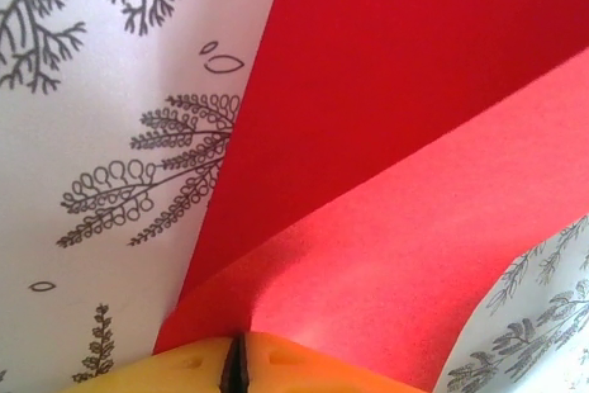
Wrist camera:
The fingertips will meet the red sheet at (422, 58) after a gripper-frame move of 2.6cm to the right, 5.6cm up and 0.1cm forward.
